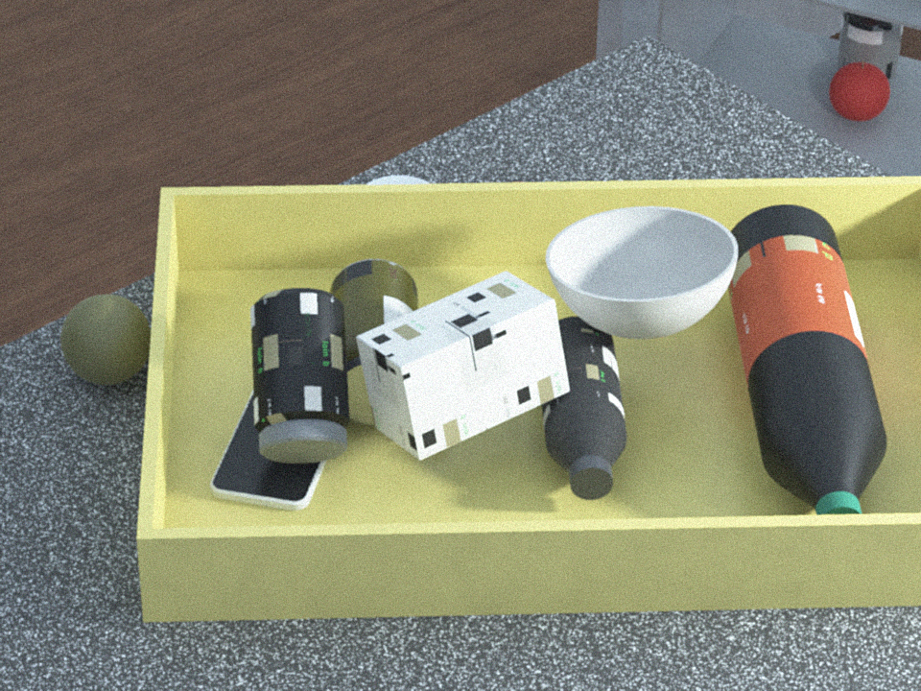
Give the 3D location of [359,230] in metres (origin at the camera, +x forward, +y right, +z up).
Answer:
(2.179, -0.078, 0.089)

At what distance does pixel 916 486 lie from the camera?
6.577 ft

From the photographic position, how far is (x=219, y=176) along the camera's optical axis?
3833 millimetres

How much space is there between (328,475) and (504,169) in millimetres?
410

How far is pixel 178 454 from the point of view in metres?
2.022

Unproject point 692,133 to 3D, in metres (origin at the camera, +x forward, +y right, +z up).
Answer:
(2.359, 0.194, 0.177)

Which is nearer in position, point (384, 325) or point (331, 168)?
point (384, 325)

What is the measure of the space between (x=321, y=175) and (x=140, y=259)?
0.302m

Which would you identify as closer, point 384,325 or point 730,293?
point 384,325

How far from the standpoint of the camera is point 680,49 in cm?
356.5

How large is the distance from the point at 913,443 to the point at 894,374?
0.080 metres

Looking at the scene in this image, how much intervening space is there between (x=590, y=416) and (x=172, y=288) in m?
0.348

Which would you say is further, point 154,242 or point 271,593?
point 154,242

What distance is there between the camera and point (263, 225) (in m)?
2.171

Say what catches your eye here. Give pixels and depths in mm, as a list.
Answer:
- bowl [642, 269]: 2101 mm
- bottle [586, 411]: 1976 mm

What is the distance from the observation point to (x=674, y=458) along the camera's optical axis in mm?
2025

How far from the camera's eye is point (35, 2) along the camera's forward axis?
4.182 m

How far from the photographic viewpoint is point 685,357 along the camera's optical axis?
211.7cm
